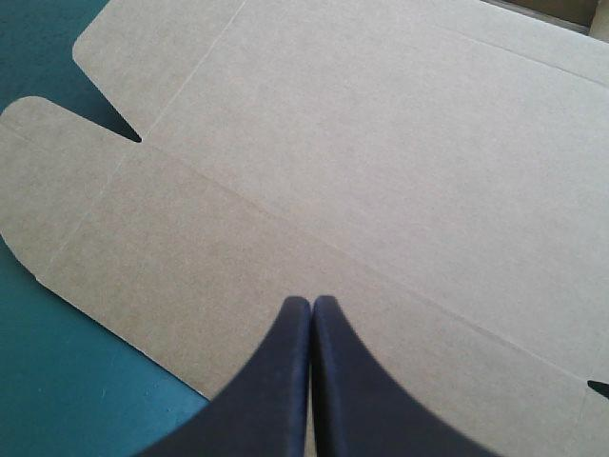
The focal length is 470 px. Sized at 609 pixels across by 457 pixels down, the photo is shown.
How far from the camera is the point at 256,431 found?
0.212ft

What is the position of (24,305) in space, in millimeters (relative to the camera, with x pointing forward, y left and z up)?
(267, 157, -56)

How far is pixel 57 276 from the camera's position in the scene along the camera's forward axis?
0.911ft

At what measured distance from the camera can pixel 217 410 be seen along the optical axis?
7.1 centimetres

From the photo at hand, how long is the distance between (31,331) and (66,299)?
0.076 ft

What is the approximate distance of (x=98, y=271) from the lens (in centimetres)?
28.1

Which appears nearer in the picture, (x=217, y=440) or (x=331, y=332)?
(x=217, y=440)

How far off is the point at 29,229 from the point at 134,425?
14.1cm

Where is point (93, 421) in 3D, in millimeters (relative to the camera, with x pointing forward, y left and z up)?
(235, 104, -106)

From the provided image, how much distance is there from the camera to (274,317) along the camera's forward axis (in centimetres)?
26.9

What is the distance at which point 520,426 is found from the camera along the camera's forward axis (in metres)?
0.24

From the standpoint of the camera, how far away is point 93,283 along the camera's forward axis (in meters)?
0.28

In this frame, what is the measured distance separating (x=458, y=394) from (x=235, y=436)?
218mm

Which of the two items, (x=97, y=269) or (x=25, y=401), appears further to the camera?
(x=97, y=269)

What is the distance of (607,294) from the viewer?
0.901 ft

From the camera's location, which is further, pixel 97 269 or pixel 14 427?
pixel 97 269

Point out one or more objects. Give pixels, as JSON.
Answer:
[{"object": "flat lid", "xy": [333, 162]}]
